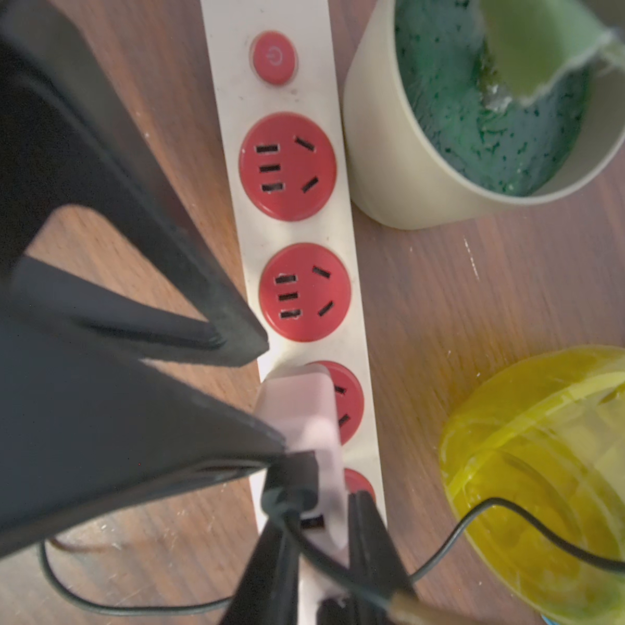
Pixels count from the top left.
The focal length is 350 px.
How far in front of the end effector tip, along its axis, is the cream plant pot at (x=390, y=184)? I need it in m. 0.075
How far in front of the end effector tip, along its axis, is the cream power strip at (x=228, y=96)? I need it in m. 0.085
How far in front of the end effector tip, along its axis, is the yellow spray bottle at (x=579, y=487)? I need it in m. 0.016
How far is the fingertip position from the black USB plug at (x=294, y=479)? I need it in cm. 2.0
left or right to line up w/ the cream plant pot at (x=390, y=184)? right
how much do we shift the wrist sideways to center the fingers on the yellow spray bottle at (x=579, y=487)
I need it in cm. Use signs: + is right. 8.8
